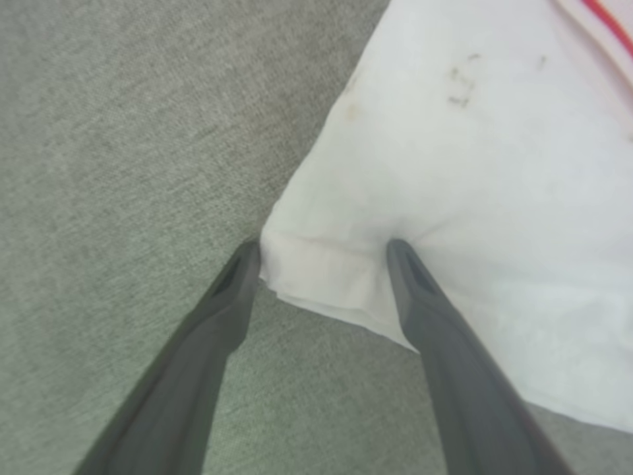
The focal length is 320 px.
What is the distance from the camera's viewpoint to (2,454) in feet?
0.326

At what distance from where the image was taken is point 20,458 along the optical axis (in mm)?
100

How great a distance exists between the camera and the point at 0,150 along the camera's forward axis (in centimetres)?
9.4

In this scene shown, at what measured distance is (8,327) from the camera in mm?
98

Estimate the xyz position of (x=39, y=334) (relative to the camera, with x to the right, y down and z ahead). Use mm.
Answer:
(-84, 29, 100)

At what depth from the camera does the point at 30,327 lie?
9.9 cm

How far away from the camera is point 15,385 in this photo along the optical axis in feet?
0.324

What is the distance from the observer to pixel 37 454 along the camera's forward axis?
0.100 m

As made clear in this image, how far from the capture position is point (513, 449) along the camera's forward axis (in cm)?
5.1

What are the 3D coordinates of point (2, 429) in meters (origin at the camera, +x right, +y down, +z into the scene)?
(-0.096, 0.059, 0.099)

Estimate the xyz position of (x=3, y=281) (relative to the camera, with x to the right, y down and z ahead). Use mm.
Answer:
(-93, 13, 97)

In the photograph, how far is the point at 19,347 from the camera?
3.89 inches
